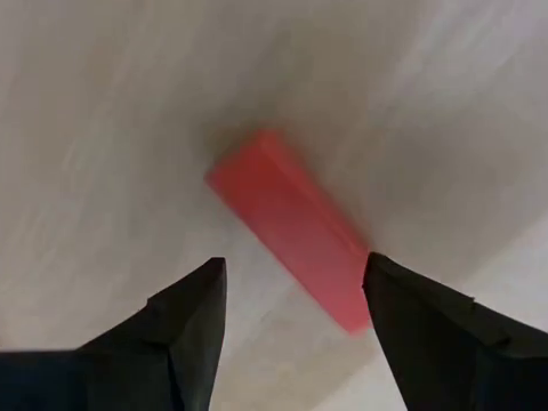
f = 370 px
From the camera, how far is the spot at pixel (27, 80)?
0.111 m.
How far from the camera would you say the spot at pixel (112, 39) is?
0.107 m.
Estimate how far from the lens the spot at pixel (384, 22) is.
0.107 m.
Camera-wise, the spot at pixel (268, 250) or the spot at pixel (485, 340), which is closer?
The spot at pixel (485, 340).
